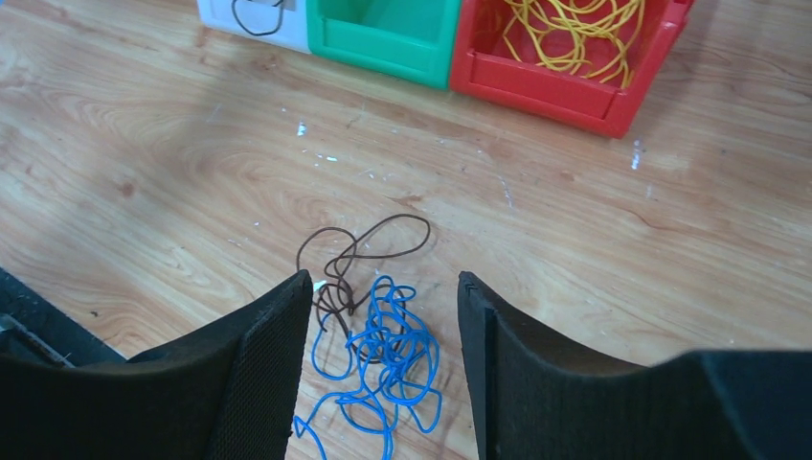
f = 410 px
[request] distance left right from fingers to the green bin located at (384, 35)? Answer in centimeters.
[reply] Left by 0.8 cm.
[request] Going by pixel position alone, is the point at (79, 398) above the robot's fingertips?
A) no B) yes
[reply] A
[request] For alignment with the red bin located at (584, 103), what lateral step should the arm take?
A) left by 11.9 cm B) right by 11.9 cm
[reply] B
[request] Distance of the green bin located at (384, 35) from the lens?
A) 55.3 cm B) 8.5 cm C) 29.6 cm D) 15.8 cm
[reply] C
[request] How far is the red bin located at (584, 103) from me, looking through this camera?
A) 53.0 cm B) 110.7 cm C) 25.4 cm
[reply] C
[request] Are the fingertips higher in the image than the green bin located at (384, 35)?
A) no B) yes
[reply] A
